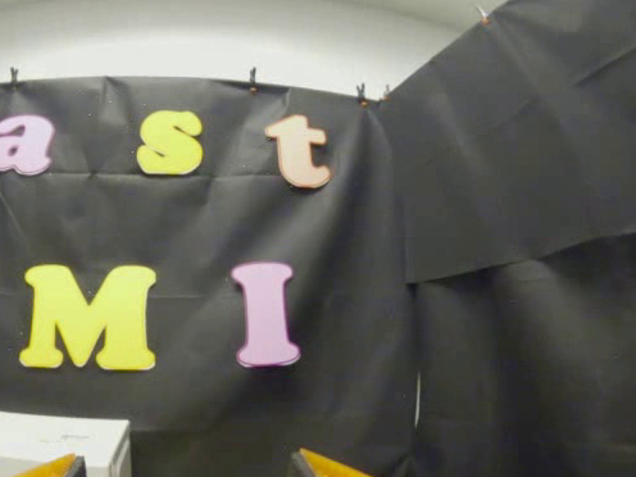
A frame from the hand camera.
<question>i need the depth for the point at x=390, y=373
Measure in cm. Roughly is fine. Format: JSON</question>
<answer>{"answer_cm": 105}</answer>
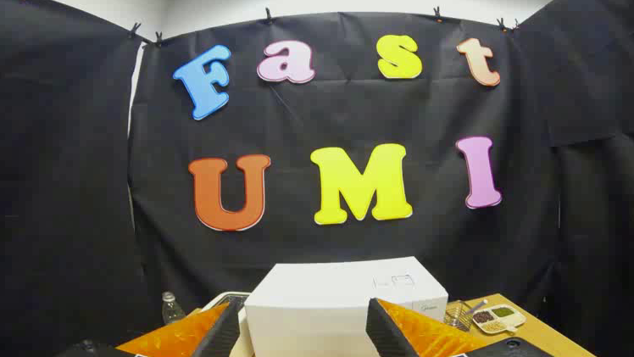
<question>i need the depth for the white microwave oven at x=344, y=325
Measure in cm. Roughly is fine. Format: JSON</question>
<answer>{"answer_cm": 42}</answer>
